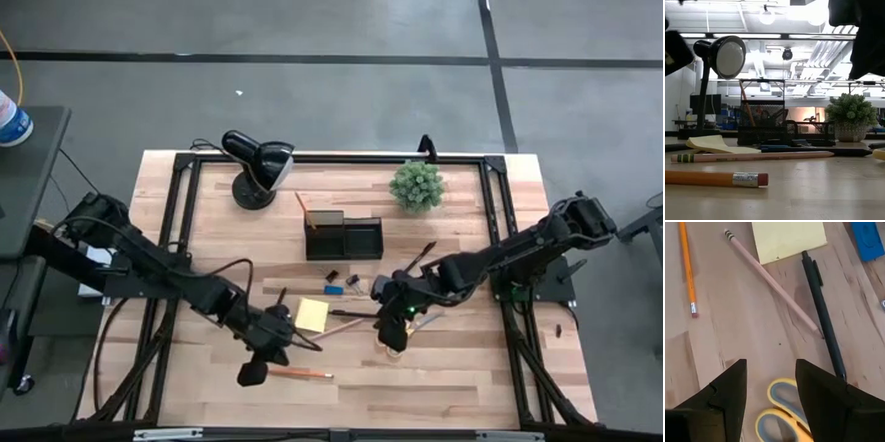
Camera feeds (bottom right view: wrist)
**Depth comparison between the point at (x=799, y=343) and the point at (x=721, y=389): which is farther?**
the point at (x=799, y=343)

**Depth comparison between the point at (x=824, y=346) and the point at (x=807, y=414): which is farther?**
the point at (x=824, y=346)

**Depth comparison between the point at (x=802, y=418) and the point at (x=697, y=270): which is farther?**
the point at (x=697, y=270)

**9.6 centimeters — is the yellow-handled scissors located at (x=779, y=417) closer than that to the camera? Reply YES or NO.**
NO

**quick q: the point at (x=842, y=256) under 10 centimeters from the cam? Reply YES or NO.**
NO

